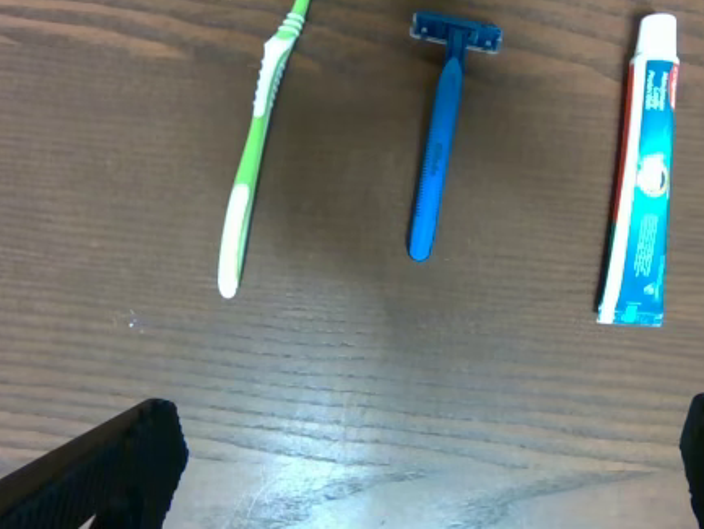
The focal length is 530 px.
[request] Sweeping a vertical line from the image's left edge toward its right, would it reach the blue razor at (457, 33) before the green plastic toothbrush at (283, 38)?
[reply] No
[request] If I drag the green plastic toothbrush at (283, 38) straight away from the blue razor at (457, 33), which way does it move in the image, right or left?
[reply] Left
